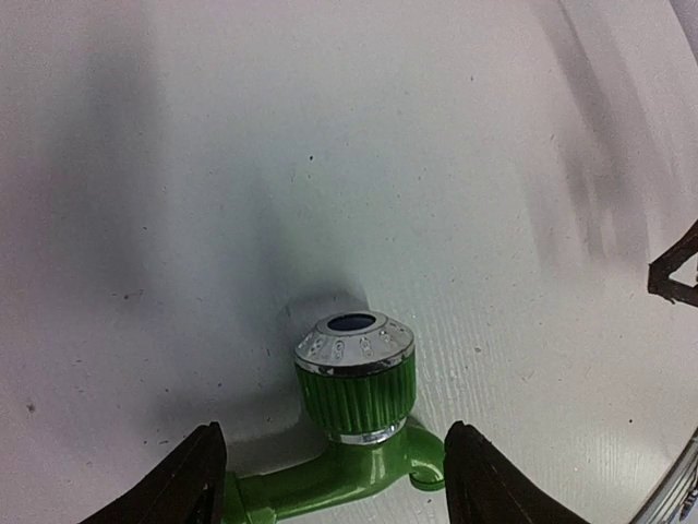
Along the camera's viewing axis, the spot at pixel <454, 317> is 15.6 cm out.
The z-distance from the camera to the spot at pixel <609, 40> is 22.3 cm.
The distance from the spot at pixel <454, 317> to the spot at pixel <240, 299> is 9.0 cm.
